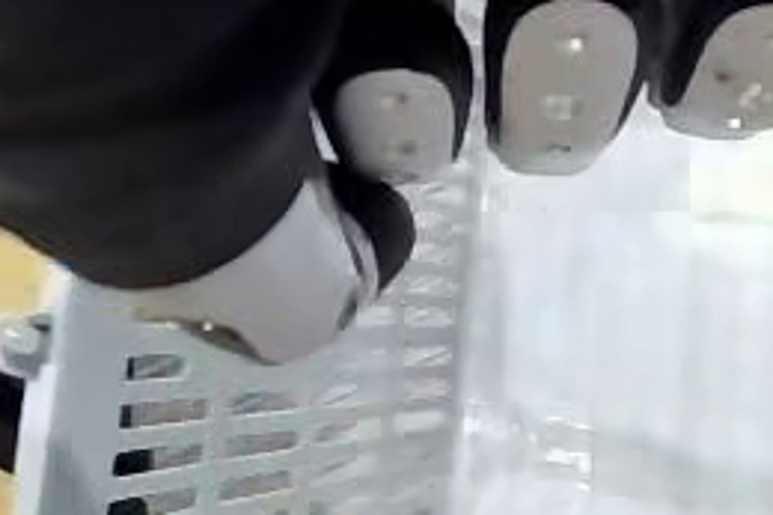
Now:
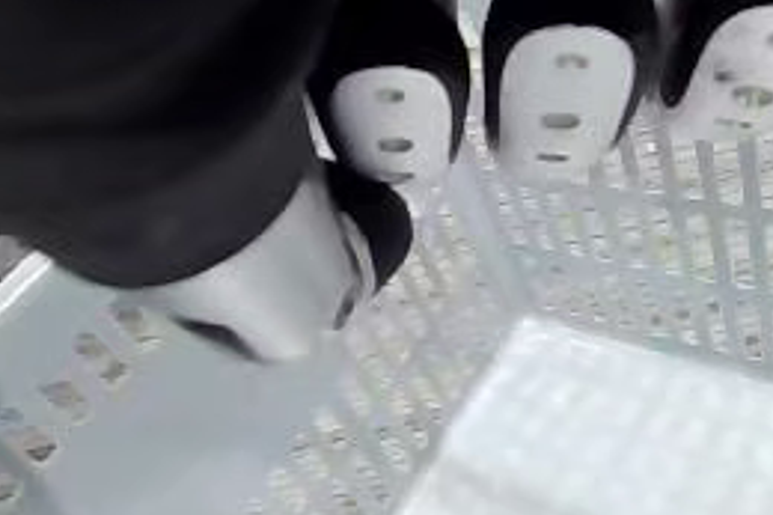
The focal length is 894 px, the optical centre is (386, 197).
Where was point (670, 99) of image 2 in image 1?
on the gripper
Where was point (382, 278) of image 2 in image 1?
on the gripper
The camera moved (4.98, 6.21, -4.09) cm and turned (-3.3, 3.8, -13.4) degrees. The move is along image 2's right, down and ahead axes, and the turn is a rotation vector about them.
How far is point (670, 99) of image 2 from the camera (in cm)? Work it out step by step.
Match in image 1: it moves with the camera, so can't triangulate
Estimated depth ≈ 10.4 cm
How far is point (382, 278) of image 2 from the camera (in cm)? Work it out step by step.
Match in image 1: it moves with the camera, so can't triangulate
Estimated depth ≈ 11.7 cm
